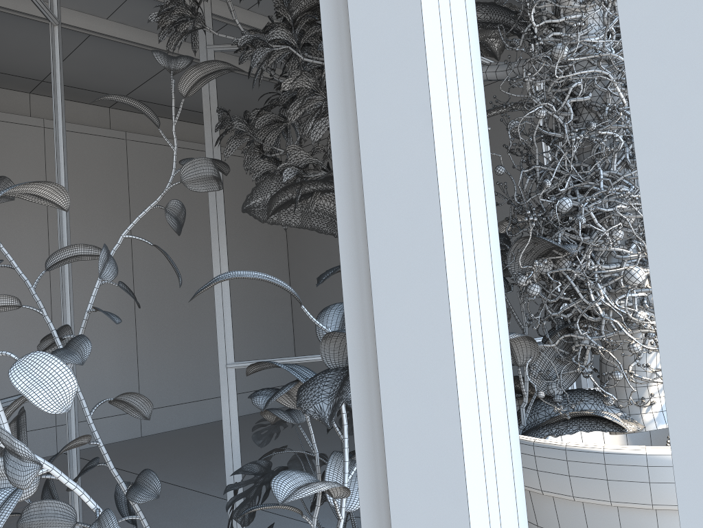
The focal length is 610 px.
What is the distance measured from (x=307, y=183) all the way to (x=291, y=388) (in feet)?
2.19

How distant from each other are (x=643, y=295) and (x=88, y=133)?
25.3 ft

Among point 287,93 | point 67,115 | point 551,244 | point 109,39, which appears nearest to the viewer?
point 551,244

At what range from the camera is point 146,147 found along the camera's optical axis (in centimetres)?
804

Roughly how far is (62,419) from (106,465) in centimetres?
650

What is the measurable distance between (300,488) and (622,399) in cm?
57

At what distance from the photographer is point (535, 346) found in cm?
99

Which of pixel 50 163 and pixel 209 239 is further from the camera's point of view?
pixel 209 239

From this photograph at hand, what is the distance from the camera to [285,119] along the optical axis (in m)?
1.87

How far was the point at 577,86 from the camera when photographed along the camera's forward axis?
106cm

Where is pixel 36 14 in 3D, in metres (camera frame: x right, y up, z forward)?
(-2.81, 2.23, 5.44)

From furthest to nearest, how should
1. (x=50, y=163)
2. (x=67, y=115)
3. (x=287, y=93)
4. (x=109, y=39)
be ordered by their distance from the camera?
(x=67, y=115), (x=50, y=163), (x=109, y=39), (x=287, y=93)

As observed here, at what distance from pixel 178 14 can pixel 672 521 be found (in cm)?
160

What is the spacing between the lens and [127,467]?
19.4 feet

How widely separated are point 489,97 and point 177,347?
5.00 metres

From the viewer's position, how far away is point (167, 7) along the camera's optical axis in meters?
1.56

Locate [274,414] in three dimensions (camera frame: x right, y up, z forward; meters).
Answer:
(-0.14, -0.28, 1.12)

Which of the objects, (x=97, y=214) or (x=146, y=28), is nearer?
(x=146, y=28)

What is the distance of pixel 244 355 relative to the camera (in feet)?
28.6

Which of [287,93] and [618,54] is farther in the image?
[287,93]

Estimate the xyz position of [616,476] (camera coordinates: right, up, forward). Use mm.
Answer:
(349, -280, 802)

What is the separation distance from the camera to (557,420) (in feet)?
3.29

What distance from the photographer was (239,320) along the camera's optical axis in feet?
28.7
